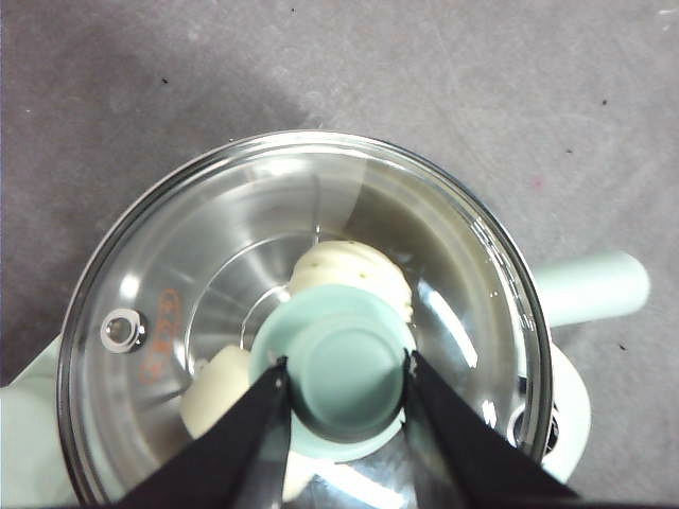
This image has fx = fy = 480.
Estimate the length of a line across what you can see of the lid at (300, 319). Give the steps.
Physical size ≈ 15.5 cm
Edges: (66, 319), (542, 319)
Size in pixels = 542 - 66 = 476 px
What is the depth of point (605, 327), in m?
0.349
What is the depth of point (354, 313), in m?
0.121
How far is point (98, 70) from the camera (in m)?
0.316
